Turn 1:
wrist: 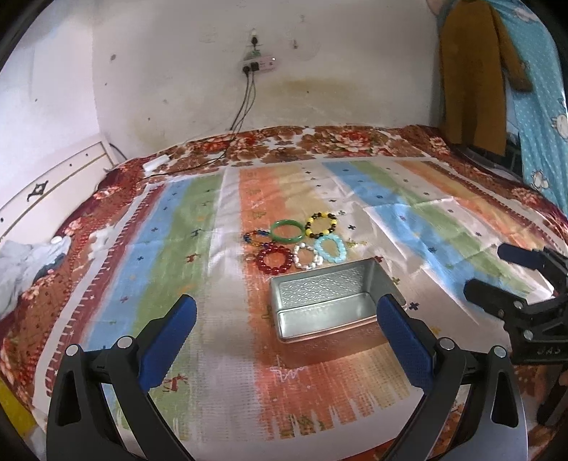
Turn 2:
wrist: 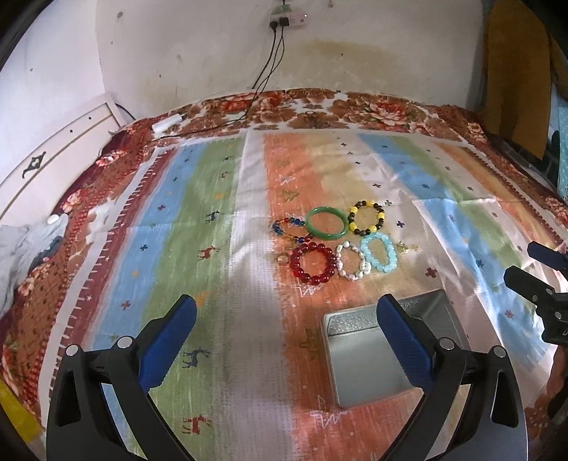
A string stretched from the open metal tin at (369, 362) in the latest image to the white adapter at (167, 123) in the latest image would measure one hundred six centimetres.
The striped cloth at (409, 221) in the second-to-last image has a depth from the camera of forty-six centimetres.
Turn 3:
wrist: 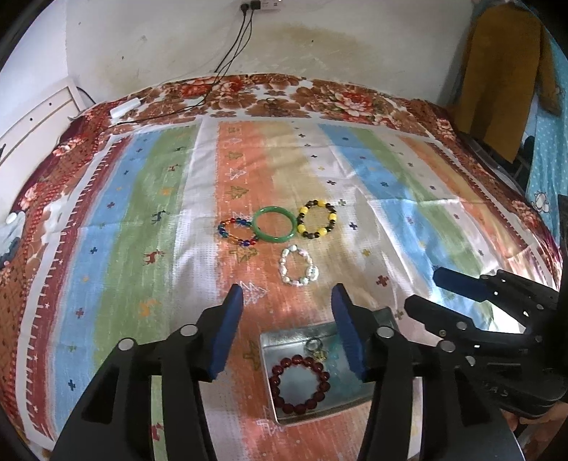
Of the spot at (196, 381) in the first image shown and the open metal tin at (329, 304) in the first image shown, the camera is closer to the spot at (196, 381) in the first image shown.
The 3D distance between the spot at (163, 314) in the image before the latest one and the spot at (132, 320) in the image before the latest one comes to five centimetres.
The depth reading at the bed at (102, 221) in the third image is thirty-two centimetres.
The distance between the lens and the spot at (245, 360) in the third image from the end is twenty-three centimetres.
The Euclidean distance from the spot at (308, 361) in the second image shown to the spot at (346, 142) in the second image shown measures sixty centimetres.
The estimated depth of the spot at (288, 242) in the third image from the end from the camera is forty-three centimetres.
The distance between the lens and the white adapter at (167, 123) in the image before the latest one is eighty-one centimetres.
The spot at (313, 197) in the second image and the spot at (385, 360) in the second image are thirty-one centimetres apart.
